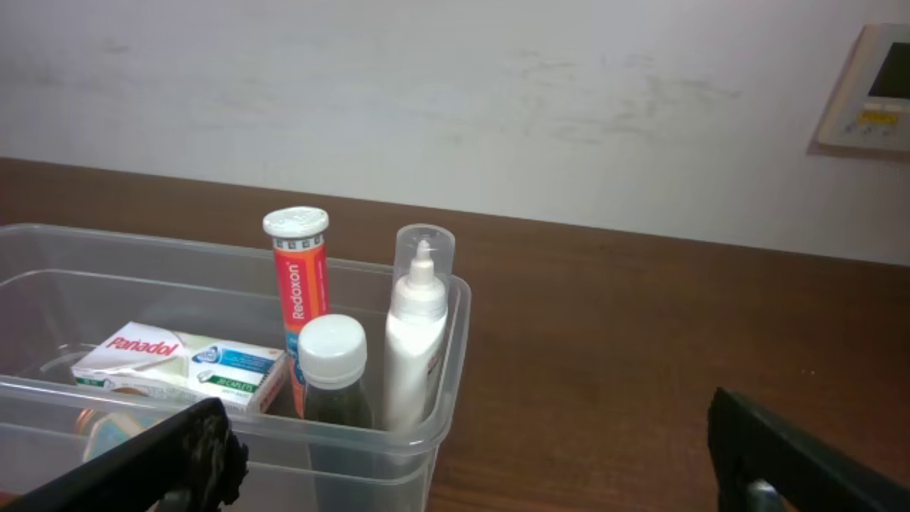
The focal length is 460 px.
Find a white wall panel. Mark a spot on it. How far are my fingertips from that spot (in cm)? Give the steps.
Where the fingertips would meet: pixel (449, 424), depth ≈ 9.5 cm
White wall panel: pixel (868, 87), depth ≈ 48.4 cm
Forward = object depth - fingertip depth = 48.4 - 9.5 = 38.9 cm
Right of the fingertips ≈ 44.1 cm
Down from the fingertips ≈ -21.2 cm
Straight-line distance = √(forward² + right² + down²) = √(38.9² + 44.1² + (-21.2)²) = 62.5 cm
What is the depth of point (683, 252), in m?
0.57
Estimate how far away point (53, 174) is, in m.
0.66
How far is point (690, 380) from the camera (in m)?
0.37
